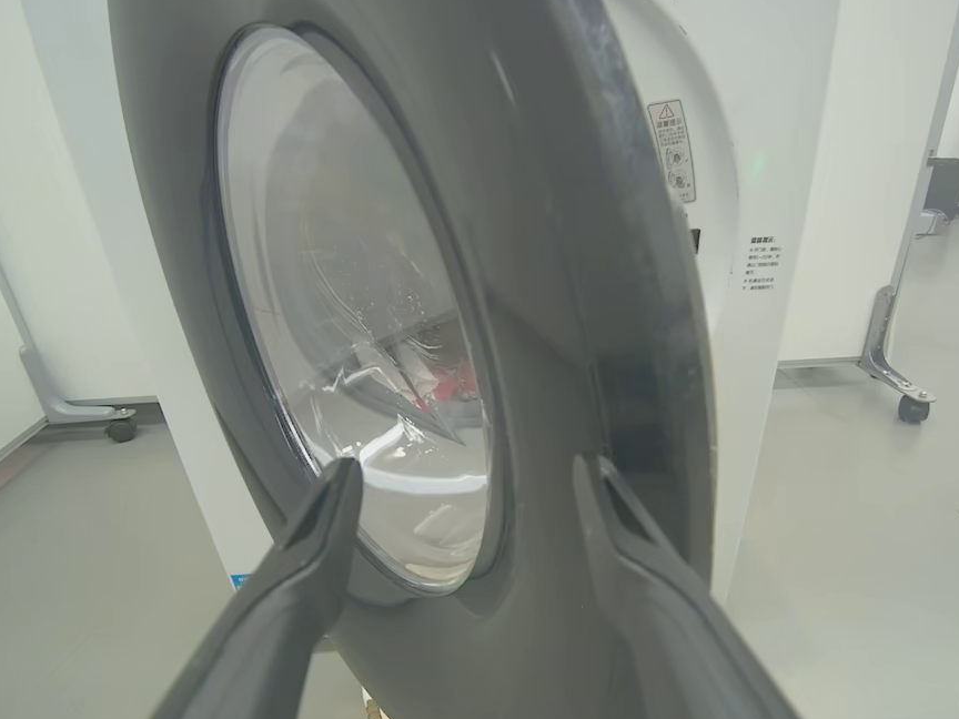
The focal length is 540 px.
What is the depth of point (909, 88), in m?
0.881
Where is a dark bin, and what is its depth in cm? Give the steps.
Pixel: (948, 182)
Endpoints: (947, 219), (952, 158)
Apparent size = sqrt((952 - 947)^2 + (219 - 158)^2) = 61 px
Actual size: about 27.7 cm
Distance = focal length * actual size / apparent size = 540 * 27.7 / 61 = 245.2 cm
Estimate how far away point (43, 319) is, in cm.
104.4
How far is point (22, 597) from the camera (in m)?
0.757
